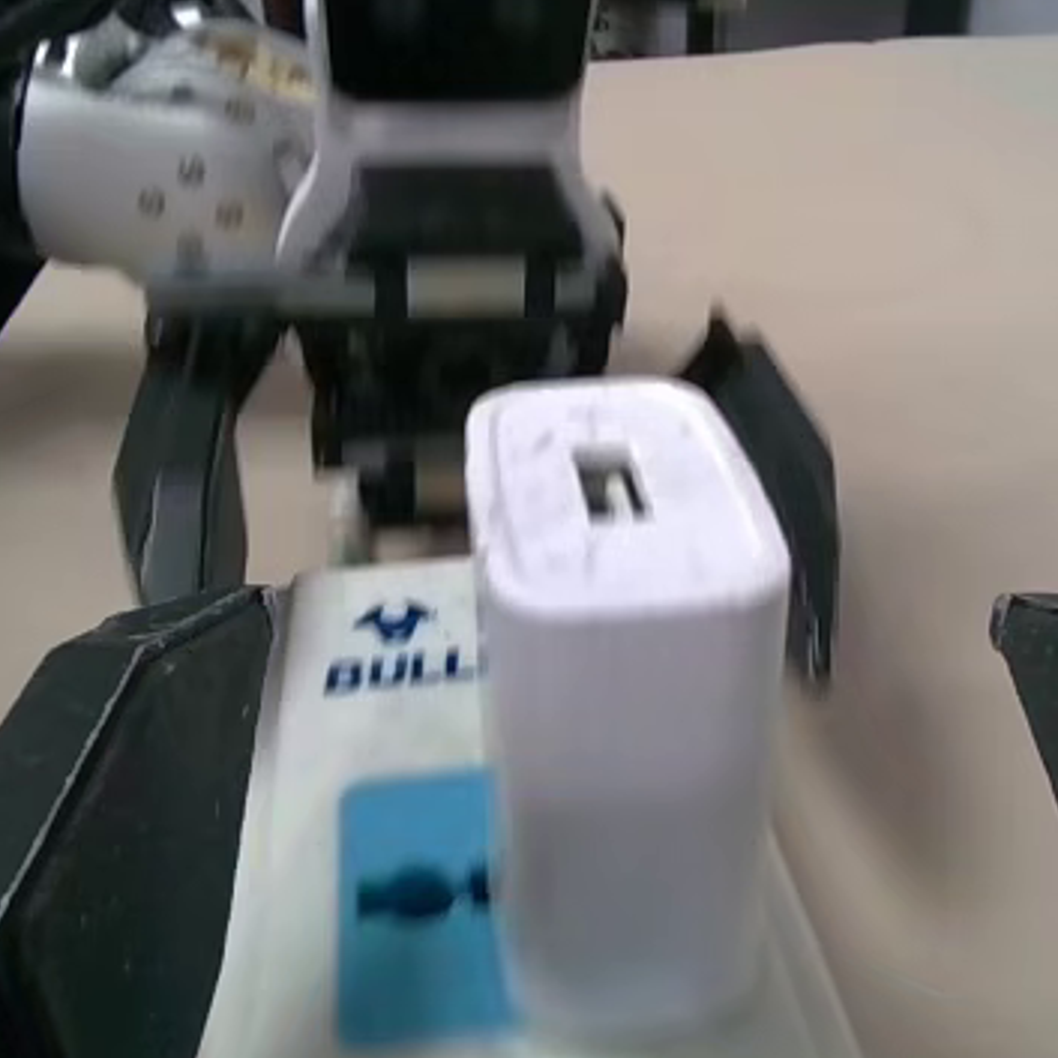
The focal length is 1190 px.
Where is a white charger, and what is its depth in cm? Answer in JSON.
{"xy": [630, 552], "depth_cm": 10.2}
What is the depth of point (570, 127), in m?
0.190
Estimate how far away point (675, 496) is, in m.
0.109
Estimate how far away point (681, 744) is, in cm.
10.0
